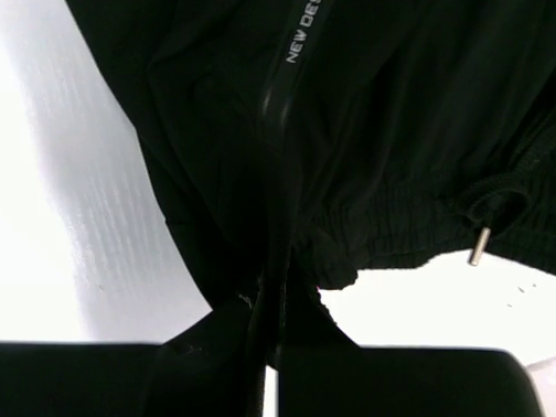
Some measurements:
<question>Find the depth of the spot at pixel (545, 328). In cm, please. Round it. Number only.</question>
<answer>33</answer>
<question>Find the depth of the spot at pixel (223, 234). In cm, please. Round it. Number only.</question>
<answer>17</answer>
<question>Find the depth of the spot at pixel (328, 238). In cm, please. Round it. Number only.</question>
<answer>19</answer>
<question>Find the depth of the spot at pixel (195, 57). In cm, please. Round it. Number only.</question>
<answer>15</answer>
